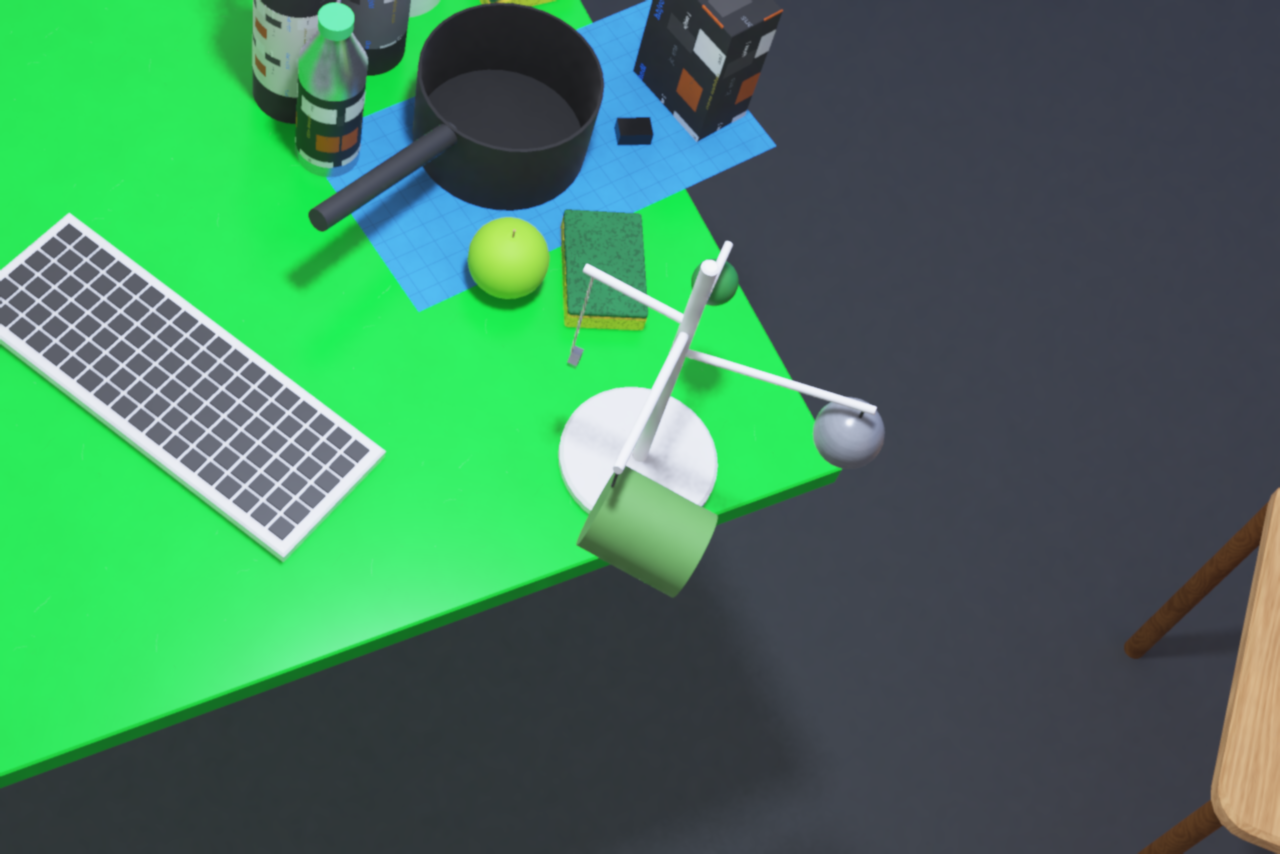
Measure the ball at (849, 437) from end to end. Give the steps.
Actual size: about 5.4 cm
Endpoints: (813, 431), (882, 443)
Size in pixels = sqrt((882 - 813)^2 + (443 - 431)^2) = 70 px
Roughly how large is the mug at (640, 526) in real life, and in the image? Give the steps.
Actual size: about 8.8 cm
Endpoints: (595, 502), (699, 559)
Size in pixels = sqrt((699 - 595)^2 + (559 - 502)^2) = 119 px
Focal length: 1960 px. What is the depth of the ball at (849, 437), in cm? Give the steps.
Depth = focal length * actual size / size in pixels = 1960 * 5.4 / 70 = 151.2 cm
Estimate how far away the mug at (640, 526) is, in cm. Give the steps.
Depth = focal length * actual size / size in pixels = 1960 * 8.8 / 119 = 144.9 cm
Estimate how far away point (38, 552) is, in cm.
157.5
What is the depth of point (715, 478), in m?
1.705
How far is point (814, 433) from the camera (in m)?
1.543
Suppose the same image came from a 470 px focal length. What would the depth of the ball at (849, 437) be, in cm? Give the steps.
Depth = focal length * actual size / size in pixels = 470 * 5.4 / 70 = 36.3 cm
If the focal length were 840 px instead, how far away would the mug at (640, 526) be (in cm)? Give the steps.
Depth = focal length * actual size / size in pixels = 840 * 8.8 / 119 = 62.1 cm
